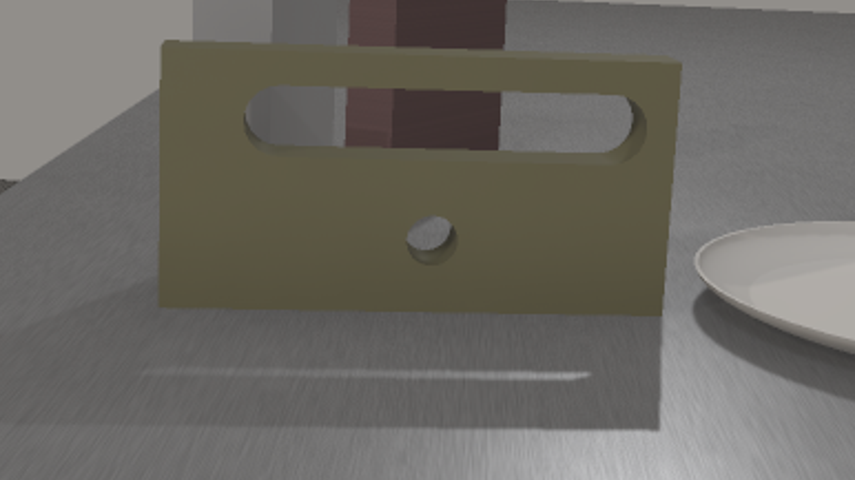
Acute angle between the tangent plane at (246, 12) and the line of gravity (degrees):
0
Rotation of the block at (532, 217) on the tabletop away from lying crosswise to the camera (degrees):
5
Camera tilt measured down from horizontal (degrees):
13
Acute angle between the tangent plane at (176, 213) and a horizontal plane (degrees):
90
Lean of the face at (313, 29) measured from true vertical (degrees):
0
